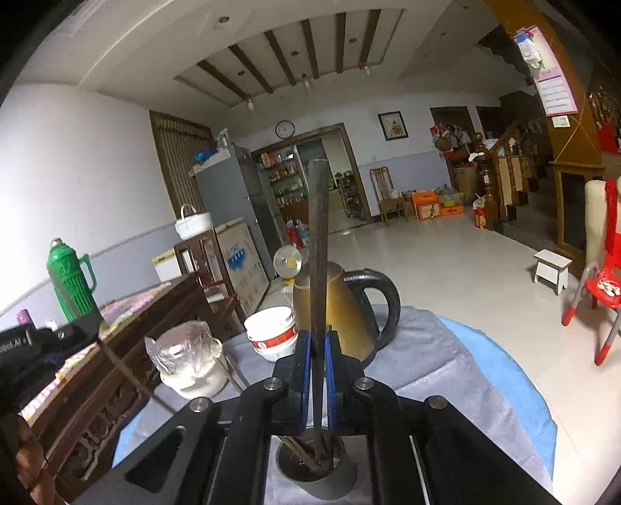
Work out how far the grey cloth located at (426, 349) is from the camera's viewpoint. -> 17.0 inches
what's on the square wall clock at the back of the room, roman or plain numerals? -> The wall clock is round, not square, and its numerals are too small to make out clearly.
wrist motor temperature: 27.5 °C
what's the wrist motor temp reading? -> 27.5 °C
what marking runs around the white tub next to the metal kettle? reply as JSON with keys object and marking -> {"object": "white tub", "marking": "red band"}
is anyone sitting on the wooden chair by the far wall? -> No, nobody is sitting on it.
